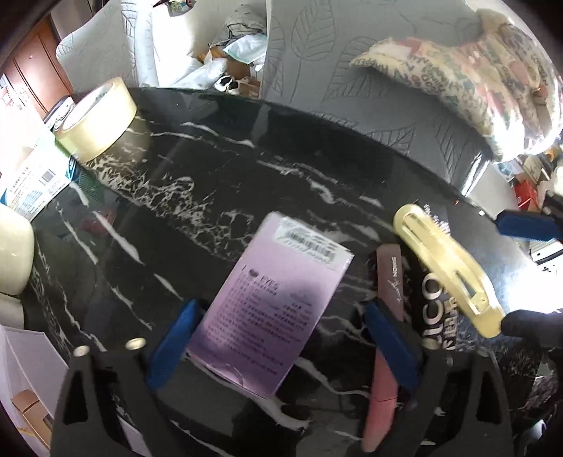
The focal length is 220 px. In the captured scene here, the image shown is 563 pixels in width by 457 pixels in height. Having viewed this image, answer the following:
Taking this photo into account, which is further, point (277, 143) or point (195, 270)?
point (277, 143)

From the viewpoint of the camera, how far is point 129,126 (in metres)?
0.17

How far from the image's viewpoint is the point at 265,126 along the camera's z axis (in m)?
0.16

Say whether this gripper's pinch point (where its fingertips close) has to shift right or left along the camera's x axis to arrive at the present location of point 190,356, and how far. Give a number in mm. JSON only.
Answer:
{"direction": "left", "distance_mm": 53}

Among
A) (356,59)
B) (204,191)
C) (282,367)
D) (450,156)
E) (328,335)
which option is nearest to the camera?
(282,367)

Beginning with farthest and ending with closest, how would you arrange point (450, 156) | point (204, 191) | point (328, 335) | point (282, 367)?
point (450, 156) > point (204, 191) > point (328, 335) > point (282, 367)

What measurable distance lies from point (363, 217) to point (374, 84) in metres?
0.24

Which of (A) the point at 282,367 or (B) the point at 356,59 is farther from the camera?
(B) the point at 356,59

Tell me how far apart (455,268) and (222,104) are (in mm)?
227

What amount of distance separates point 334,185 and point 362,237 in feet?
0.14

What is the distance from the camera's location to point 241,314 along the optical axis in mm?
99

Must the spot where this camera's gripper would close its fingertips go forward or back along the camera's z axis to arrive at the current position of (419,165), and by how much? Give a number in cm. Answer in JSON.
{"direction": "forward", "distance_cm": 2.3}

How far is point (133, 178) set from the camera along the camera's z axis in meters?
0.15

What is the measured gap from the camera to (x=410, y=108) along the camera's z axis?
0.23 m

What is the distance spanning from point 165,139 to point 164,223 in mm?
88

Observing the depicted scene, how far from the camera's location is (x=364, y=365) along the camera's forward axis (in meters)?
0.10

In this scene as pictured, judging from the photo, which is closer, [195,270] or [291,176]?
[195,270]

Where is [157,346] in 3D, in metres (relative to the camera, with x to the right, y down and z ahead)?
(-0.047, 0.042, 0.065)

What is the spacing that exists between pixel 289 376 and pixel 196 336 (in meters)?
0.06

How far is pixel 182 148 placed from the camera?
15.6 cm

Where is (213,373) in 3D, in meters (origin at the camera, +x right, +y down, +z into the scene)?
(-0.038, 0.078, 0.102)

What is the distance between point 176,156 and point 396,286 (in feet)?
0.60

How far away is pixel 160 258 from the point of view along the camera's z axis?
125 mm

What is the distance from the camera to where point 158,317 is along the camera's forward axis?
11.2 cm

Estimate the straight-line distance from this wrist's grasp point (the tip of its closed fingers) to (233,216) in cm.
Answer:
5.7

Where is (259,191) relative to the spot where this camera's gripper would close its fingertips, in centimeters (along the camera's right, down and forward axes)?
(-1.3, -6.6, 1.0)

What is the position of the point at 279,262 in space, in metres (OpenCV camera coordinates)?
(-0.001, 0.012, 0.108)
